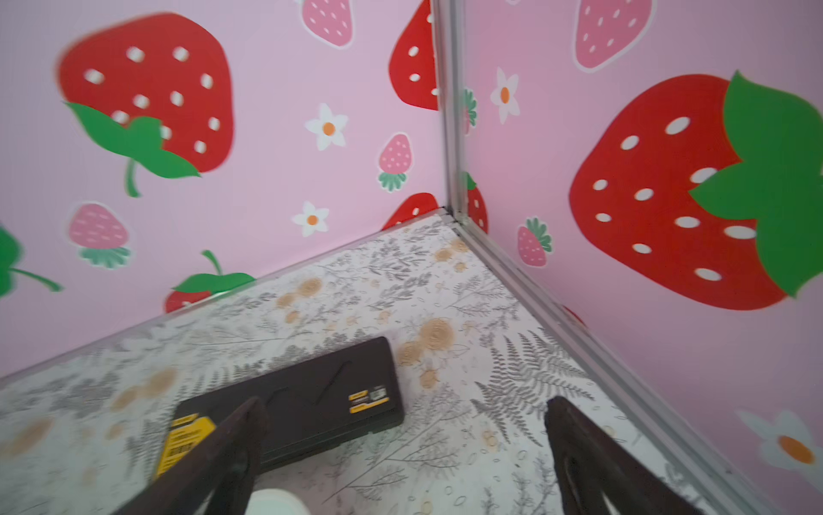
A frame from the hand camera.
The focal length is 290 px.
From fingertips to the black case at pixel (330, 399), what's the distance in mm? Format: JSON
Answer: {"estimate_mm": 241}
